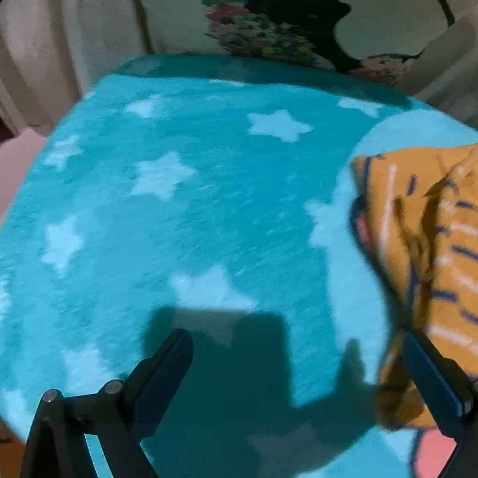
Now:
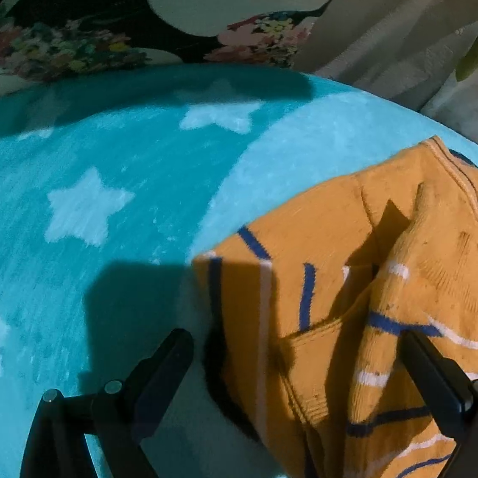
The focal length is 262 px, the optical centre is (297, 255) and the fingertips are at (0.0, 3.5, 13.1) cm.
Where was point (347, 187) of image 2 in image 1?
[431, 152]
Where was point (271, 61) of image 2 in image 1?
[386, 83]
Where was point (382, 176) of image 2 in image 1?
[451, 152]
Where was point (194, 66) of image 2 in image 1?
[341, 75]
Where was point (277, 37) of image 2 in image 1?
[392, 68]
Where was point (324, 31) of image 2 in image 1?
[418, 69]
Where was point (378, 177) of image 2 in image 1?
[448, 153]
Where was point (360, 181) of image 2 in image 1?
[438, 152]
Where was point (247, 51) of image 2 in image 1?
[374, 73]
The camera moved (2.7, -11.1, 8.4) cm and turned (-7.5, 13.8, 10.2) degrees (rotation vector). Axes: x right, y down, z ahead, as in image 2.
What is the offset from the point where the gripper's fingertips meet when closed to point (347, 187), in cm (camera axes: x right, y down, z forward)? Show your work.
In image 1: (431, 152)
Lens distortion: too large to triangulate
Depth ≈ 14.5 cm
Right of the camera = (x − centre x) × depth / focal length = (347 − 297) × 14.5 / 262 = 2.8 cm
Down from the camera = (y − centre y) × depth / focal length = (187 − 255) × 14.5 / 262 = -3.8 cm
Offset = (right, down, depth) − fingertips = (2.8, -3.8, 14.5) − (0.0, 3.5, 13.1) = (2.8, -7.3, 1.4) cm
If I closed now, would that point be between the fingertips? no
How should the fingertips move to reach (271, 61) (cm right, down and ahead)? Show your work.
In image 1: (386, 83)
Lens distortion: too large to triangulate
Depth ≈ 16.6 cm
Right of the camera ≈ -2.1 cm
Down from the camera ≈ -15.5 cm
Offset = (right, down, depth) − fingertips = (-2.1, -15.5, 16.6) − (0.0, 3.5, 13.1) = (-2.1, -19.0, 3.5) cm
If I closed now, would that point be between the fingertips? no
